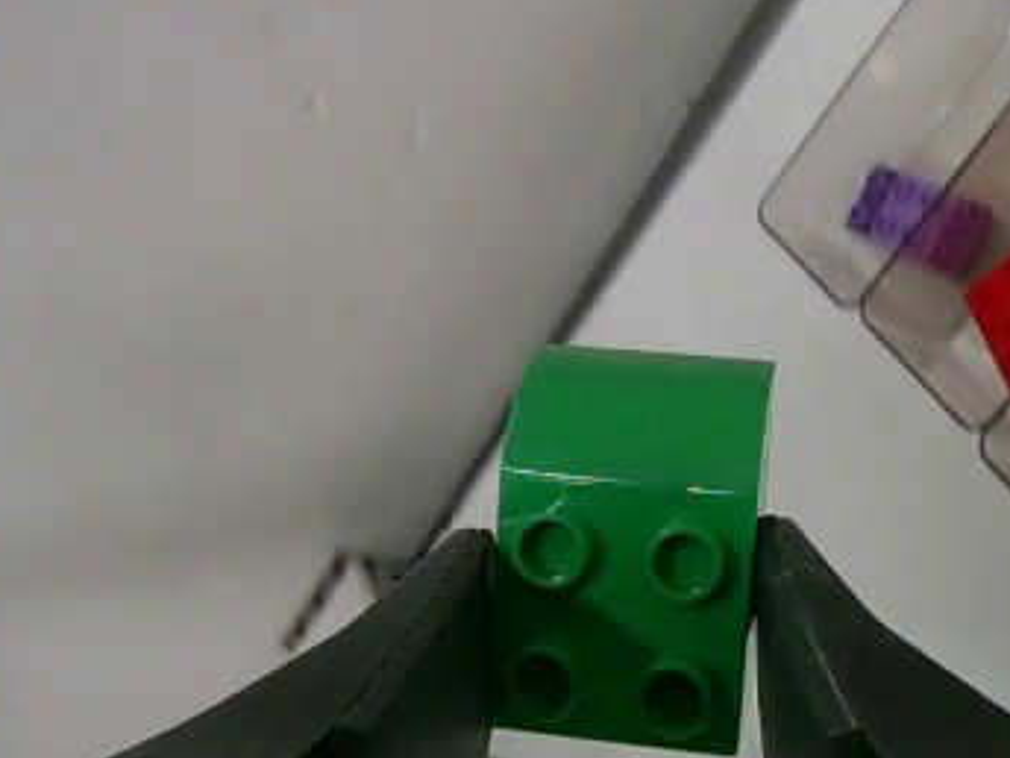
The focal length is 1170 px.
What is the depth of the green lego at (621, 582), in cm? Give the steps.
Actual size ~ 4.7 cm
Opposite edges: (606, 740), (645, 354)
Size in the image = sqrt((645 - 606)**2 + (740 - 354)**2) = 388 px
Depth = focal length * actual size / size in the image = 1170 * 4.7 / 388 = 14.2 cm
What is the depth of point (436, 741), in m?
0.104
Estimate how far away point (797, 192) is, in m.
0.491
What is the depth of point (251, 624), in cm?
79.6
